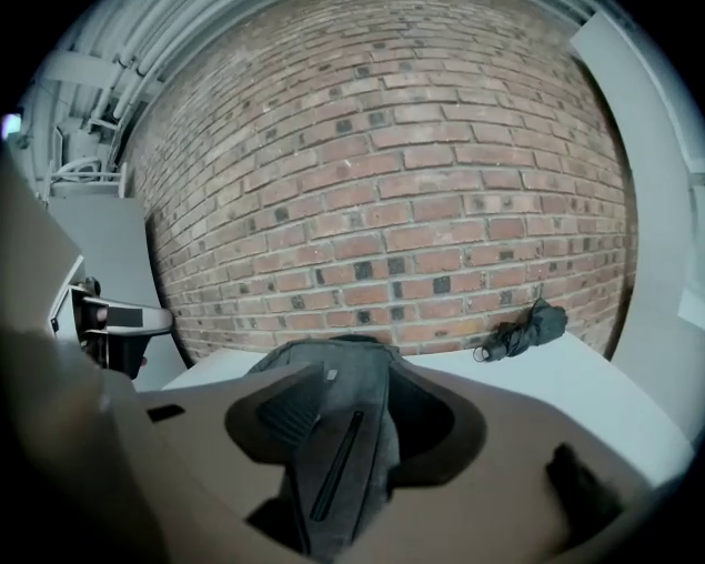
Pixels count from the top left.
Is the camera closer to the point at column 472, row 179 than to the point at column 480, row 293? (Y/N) Y
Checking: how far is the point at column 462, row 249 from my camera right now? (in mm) 338
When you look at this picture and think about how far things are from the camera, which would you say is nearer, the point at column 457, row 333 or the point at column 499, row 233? point at column 499, row 233
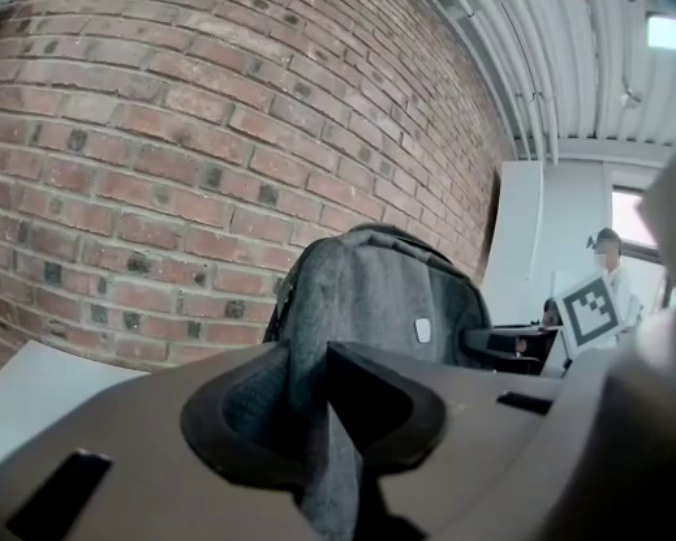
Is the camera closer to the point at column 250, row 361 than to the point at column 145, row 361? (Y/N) Y
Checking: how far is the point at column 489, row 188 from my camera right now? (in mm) 1064
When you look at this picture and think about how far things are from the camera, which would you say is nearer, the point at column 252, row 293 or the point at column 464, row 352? point at column 464, row 352
